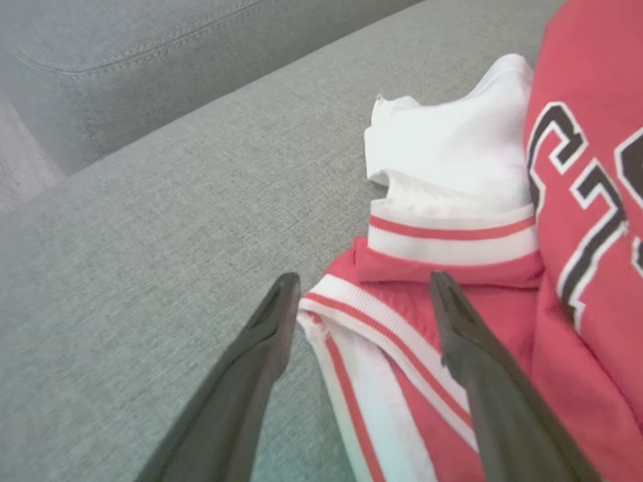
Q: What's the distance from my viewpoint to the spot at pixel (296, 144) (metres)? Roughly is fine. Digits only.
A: 0.18
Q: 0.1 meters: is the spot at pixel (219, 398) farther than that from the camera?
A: no
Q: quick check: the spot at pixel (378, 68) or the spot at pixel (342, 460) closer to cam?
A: spot at pixel (342, 460)
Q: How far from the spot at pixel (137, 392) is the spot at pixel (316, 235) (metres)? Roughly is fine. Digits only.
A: 0.09
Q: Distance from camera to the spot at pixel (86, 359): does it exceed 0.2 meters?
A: no
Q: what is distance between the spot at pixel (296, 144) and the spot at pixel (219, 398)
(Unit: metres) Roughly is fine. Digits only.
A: 0.14
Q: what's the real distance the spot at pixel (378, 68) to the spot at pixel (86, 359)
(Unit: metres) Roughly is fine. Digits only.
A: 0.22
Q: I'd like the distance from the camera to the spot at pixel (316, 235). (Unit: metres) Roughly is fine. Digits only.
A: 0.15
